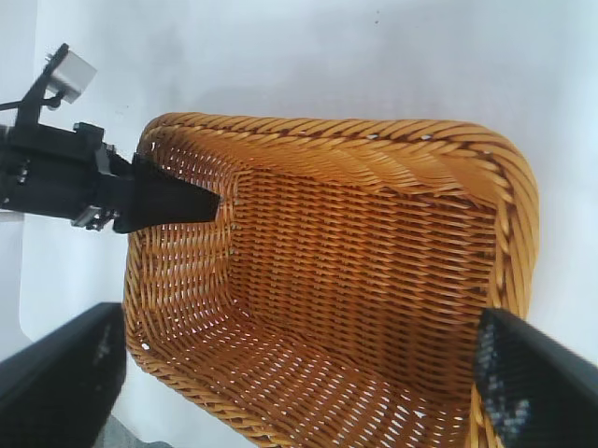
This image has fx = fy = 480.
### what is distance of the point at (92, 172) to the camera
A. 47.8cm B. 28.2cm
B.

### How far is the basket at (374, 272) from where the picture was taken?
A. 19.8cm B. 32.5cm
B.

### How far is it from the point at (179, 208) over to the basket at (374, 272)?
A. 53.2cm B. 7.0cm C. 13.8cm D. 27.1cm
C.

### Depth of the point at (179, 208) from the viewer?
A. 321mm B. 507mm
A.

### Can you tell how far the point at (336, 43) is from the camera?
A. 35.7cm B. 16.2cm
A.

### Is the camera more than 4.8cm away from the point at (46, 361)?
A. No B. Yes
B.

